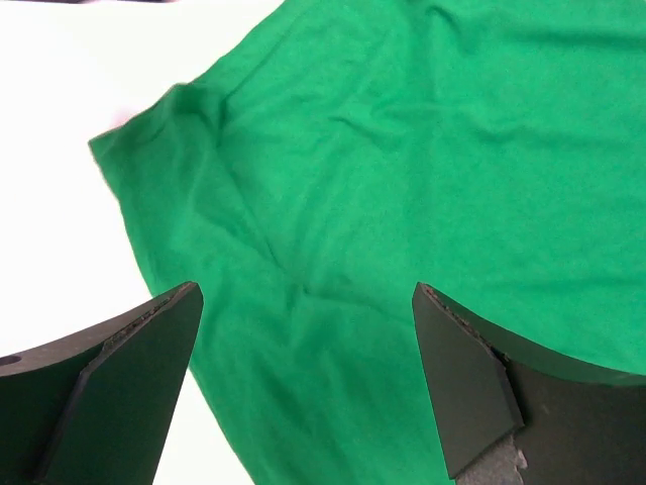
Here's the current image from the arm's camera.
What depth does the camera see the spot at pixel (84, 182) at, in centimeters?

32 centimeters or so.

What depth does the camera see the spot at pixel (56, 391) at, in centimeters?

7 centimeters or so.

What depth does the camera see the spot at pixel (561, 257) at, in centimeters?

24 centimeters or so.

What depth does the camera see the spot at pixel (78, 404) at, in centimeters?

8 centimeters or so.

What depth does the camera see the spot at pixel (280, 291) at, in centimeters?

27 centimeters or so.

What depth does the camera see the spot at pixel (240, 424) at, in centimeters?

27 centimeters or so.

